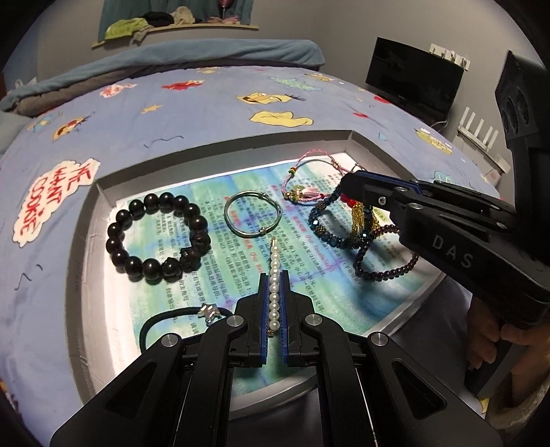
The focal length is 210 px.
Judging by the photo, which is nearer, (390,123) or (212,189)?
(212,189)

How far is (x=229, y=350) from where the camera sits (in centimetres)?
6.2

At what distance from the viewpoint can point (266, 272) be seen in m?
0.139

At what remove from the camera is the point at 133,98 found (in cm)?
38.5

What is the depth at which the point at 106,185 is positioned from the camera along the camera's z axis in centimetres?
14.4

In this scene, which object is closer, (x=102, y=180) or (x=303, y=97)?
(x=102, y=180)

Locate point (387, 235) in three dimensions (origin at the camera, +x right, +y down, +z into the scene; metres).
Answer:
(0.102, 0.008, 0.173)

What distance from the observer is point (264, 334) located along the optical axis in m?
0.071

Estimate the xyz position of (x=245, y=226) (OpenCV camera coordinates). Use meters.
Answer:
(-0.022, -0.001, 0.162)

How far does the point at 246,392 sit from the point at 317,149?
0.241 m

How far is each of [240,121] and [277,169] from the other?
0.465 ft

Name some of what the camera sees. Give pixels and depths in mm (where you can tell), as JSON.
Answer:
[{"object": "gold tassel", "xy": [358, 215]}, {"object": "black bead bracelet", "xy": [155, 237]}, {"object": "dark blue bead bracelet", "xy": [323, 224]}, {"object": "silver bangle", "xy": [253, 215]}, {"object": "black hair tie", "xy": [179, 316]}, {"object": "grey tray", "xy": [220, 148], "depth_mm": 184}]

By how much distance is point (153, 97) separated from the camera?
38.8 centimetres

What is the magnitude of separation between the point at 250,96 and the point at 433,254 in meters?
0.469

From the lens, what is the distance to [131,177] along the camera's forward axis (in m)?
0.155

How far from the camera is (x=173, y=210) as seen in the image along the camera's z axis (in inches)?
6.45

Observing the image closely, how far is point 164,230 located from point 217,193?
58 millimetres

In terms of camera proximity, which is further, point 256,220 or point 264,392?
point 256,220
